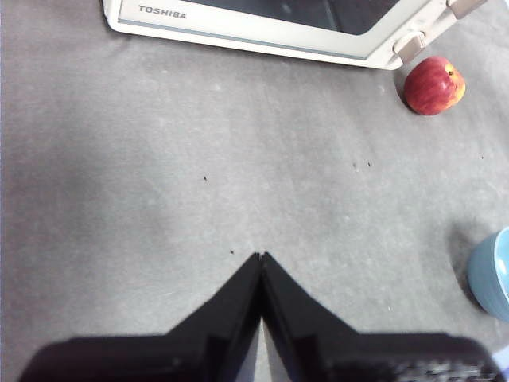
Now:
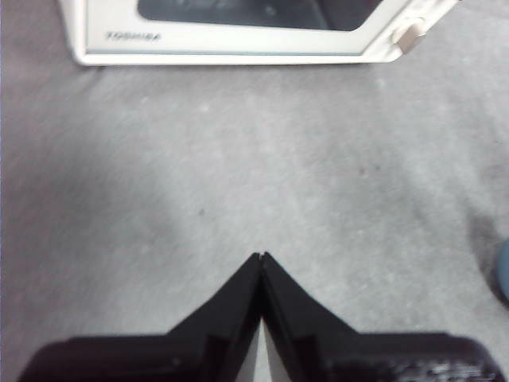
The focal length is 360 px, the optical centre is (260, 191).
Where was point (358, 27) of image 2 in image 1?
[364, 32]
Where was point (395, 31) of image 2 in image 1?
[398, 41]
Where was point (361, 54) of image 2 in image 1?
[365, 59]
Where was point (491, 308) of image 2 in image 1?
[460, 304]
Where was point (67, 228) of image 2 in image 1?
[84, 173]
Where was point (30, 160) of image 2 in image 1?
[57, 109]
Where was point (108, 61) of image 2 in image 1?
[137, 32]
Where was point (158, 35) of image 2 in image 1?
[184, 14]
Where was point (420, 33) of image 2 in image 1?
[420, 46]
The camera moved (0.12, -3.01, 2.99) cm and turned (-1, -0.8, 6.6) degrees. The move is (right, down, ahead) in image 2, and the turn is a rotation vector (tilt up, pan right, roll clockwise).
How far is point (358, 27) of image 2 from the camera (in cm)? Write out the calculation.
In image 1: (364, 32)
Lens distortion: small
With the camera's turn undone = (364, 32) rotated by (1, 0.8, -6.6) degrees = (351, 12)
Parallax in y = 12 − 27 = -15 px
Pixels from centre = 12 − 191 = -179 px
Depth = (focal length × move down − pixels from centre × move ahead) / parallax = (360 × (-3.01) − (-179) × 2.99) / (-15) = (-1083.6 − (-535.21)) / (-15) = -548.39 / (-15) = 36.6 cm
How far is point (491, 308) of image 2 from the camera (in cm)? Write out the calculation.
In image 1: (460, 304)
Lens distortion: small
With the camera's turn undone = (460, 304) rotated by (1, 0.8, -6.6) degrees = (477, 274)
Parallax in y = 274 − 308 = -34 px
Pixels from centre = 274 − 191 = 83 px
Depth = (focal length × move down − pixels from centre × move ahead) / parallax = (360 × (-3.01) − 83 × 2.99) / (-34) = (-1083.6 − 248.17) / (-34) = -1331.77 / (-34) = 39.2 cm
